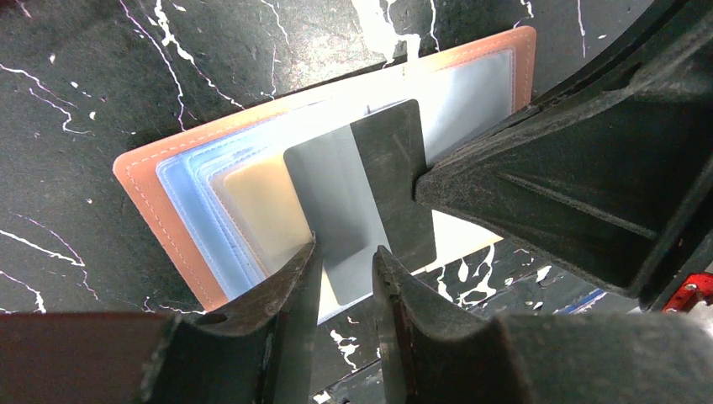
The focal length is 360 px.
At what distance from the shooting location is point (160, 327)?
34 millimetres

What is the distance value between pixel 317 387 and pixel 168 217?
14.8 centimetres

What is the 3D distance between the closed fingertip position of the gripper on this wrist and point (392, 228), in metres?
0.025

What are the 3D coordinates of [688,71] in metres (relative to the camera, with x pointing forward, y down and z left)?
(0.080, -0.030, -0.075)

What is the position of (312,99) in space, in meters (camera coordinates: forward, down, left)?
(0.127, -0.037, 0.013)

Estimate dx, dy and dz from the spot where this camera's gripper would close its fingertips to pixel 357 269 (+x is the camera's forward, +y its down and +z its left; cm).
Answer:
(1.5, 1.1, -0.6)

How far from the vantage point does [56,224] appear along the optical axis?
119 mm

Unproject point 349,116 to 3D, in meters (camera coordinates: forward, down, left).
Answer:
(0.131, -0.032, 0.000)

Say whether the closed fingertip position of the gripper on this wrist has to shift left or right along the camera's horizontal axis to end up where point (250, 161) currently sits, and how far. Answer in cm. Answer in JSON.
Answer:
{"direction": "left", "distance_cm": 3.2}

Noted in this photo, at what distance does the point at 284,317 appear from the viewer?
0.248 ft

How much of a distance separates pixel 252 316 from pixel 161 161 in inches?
2.67

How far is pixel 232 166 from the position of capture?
0.406ft

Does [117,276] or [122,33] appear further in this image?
[117,276]

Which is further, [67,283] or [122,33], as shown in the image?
[67,283]

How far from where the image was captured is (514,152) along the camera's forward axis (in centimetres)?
11.8

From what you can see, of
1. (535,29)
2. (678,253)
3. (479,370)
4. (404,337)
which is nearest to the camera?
(479,370)

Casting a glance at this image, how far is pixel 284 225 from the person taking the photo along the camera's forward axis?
5.52 inches

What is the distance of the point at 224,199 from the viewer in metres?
0.127

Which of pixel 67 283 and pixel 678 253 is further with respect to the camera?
pixel 67 283

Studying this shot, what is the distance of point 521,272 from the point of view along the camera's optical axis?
23.0cm

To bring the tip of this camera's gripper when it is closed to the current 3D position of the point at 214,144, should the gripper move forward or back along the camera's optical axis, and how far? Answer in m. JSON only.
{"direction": "back", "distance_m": 0.030}

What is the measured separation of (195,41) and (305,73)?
35 mm

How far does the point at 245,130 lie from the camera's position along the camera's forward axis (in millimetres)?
121

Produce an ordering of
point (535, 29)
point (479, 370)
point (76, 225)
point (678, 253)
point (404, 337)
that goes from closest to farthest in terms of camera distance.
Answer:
point (479, 370), point (404, 337), point (678, 253), point (76, 225), point (535, 29)

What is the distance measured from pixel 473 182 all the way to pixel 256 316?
0.302ft

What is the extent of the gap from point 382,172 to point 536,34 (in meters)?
0.085
